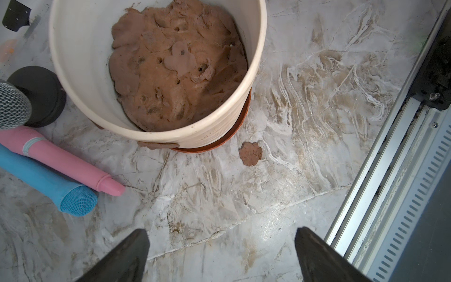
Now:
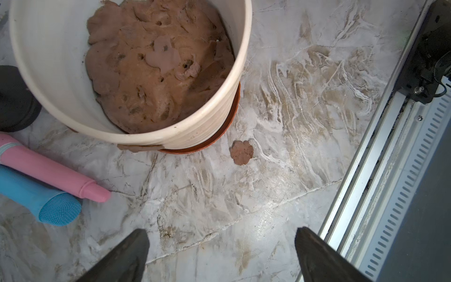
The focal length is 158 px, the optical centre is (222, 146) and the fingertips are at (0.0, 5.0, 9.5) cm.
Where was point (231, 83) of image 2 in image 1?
[246, 86]
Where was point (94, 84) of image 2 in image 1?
[115, 85]
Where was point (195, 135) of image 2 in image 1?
[208, 135]
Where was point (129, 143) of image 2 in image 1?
[149, 140]
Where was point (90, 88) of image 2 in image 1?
[112, 88]
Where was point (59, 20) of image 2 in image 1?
[88, 26]
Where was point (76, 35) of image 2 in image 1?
[102, 40]
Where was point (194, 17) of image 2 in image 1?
[210, 24]
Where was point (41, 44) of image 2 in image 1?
[74, 48]
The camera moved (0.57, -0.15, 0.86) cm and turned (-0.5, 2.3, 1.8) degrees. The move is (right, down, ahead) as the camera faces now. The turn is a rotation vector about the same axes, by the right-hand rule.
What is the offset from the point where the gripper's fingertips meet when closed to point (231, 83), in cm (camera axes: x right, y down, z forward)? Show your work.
Same point in image 1: (246, 86)
Lens distortion: small
Corrected for the turn = (246, 86) rotated by (0.5, -2.3, -1.8) degrees = (238, 84)
Parallax in x = 238 − 231 = 7 px, too small to triangulate
Estimated depth ≈ 13.2 cm
Right of the camera ≈ 0.8 cm
Down from the camera ≈ -5.0 cm
From the fingertips = (right, down, depth) − fingertips = (0.8, -5.0, 13.2) − (0.0, 5.0, 9.5) = (0.8, -10.0, 3.7) cm
Between the fingers? no
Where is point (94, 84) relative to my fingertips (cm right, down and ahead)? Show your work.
Same point in image 1: (115, 85)
Lens distortion: small
Corrected for the turn = (115, 85) rotated by (0.5, -2.3, -1.8) degrees = (103, 85)
Parallax in x = 103 − 94 = 9 px, too small to triangulate
Estimated depth ≈ 19.0 cm
Right of the camera ≈ -15.4 cm
Down from the camera ≈ -7.0 cm
From the fingertips = (right, down, depth) − fingertips = (-15.4, -7.0, 19.0) − (0.0, 5.0, 9.5) = (-15.4, -12.0, 9.5) cm
Between the fingers? no
